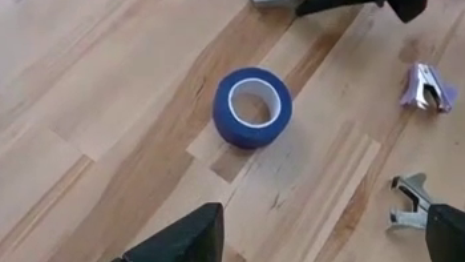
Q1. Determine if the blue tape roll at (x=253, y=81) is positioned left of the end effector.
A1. yes

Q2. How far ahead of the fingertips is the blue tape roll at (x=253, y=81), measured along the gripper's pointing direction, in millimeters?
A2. 247 mm

